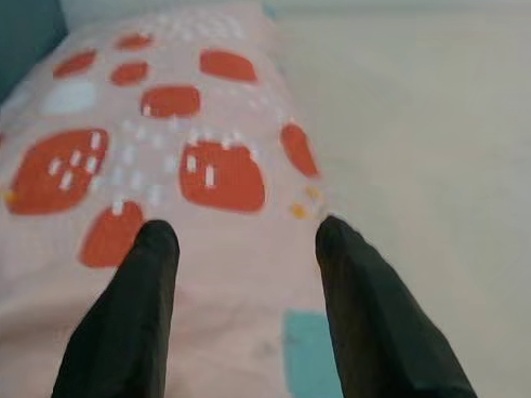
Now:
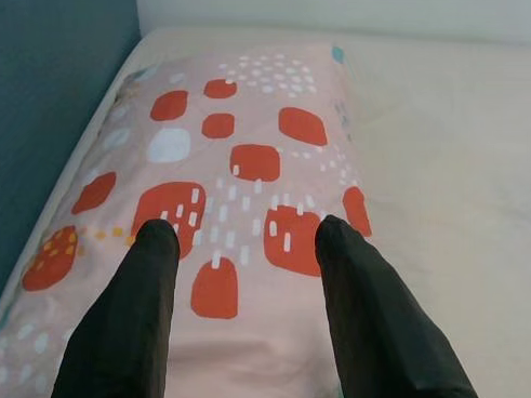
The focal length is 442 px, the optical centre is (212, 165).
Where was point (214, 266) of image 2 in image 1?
[115, 211]
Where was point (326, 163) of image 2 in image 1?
[256, 100]
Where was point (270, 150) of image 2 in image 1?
[190, 89]
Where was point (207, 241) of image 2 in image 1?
[107, 185]
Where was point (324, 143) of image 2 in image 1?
[254, 81]
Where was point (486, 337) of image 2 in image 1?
[468, 282]
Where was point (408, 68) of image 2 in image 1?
[350, 35]
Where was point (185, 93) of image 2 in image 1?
[94, 50]
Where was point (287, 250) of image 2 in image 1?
[209, 185]
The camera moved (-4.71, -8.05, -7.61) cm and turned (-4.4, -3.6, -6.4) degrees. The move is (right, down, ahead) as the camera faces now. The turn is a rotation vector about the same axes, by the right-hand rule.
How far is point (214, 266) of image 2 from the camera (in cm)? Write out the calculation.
Match in image 1: (115, 211)
Lens distortion: small
Corrected for the turn = (115, 211) rotated by (4.4, 3.6, 6.4) degrees = (141, 167)
Parallax in y = 167 - 266 = -99 px
Pixels from centre = 167 - 165 = 2 px
Depth = (focal length × move down - pixels from centre × move ahead) / parallax = (442 × (-8.05) - 2 × (-7.61)) / (-99) = (-3558.1 - (-15.22)) / (-99) = -3542.88 / (-99) = 35.8 cm
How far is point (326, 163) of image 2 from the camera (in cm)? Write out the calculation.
Match in image 1: (256, 100)
Lens distortion: small
Corrected for the turn = (256, 100) rotated by (4.4, 3.6, 6.4) degrees = (294, 71)
Parallax in y = 71 - 163 = -92 px
Pixels from centre = 71 - 165 = -94 px
Depth = (focal length × move down - pixels from centre × move ahead) / parallax = (442 × (-8.05) - (-94) × (-7.61)) / (-92) = (-3558.1 - 715.34) / (-92) = -4273.44 / (-92) = 46.5 cm
